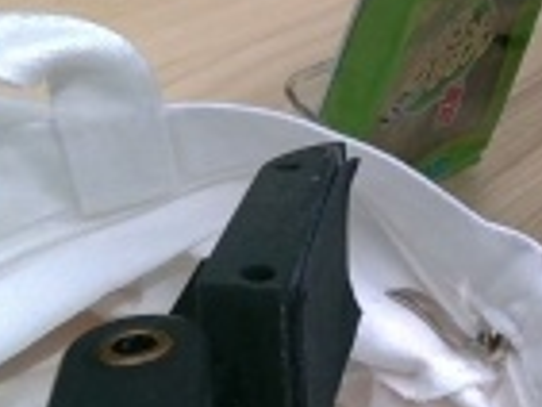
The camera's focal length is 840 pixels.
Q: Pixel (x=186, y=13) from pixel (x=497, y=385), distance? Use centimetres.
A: 26.4
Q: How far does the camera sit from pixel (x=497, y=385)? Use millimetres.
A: 199
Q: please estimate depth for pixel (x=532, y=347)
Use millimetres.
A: 193
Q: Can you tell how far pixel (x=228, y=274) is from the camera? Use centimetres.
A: 8.2
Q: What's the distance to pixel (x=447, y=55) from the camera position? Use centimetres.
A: 27.4
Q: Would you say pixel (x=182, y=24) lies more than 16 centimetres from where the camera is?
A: Yes
